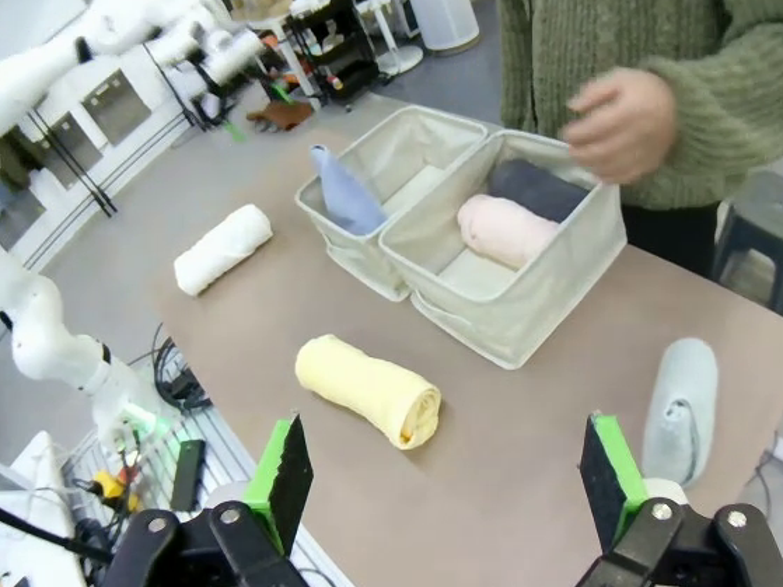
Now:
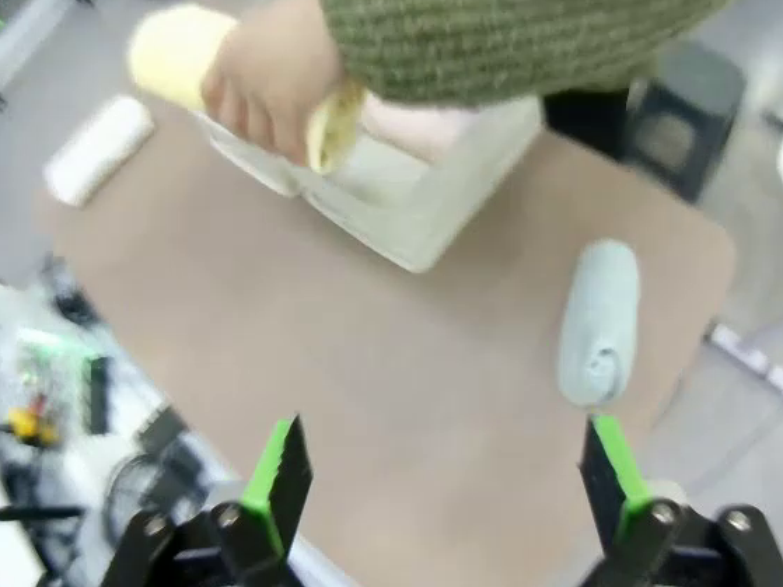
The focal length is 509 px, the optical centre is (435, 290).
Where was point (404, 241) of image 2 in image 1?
[501, 336]
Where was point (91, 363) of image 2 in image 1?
[187, 448]
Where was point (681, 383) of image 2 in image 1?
[767, 514]
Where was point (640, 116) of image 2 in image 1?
[727, 252]
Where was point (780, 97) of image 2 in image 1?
out of view
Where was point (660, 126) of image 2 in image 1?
[746, 263]
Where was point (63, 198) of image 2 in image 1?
[181, 286]
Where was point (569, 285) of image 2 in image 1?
[653, 382]
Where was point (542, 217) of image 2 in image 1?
[629, 322]
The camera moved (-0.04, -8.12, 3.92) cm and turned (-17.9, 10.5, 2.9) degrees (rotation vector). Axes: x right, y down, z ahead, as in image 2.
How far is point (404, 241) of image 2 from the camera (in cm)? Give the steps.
Match in image 1: (501, 336)
Lens distortion: small
Without the rotation = (501, 336) rotated by (17.9, -10.5, -2.9) degrees = (405, 174)
Disparity in y = 174 - 241 = -67 px
Pixels from centre = 174 - 290 = -116 px
Depth = (focal length × move down - pixels from centre × move ahead) / disparity = (509 × (-8.12) - (-116) × 3.92) / (-67) = (-4133.08 - (-454.72)) / (-67) = -3678.36 / (-67) = 54.9 cm
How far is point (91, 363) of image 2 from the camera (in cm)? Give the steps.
Match in image 1: (187, 448)
Lens distortion: too large to triangulate
Estimated depth ≈ 80.7 cm
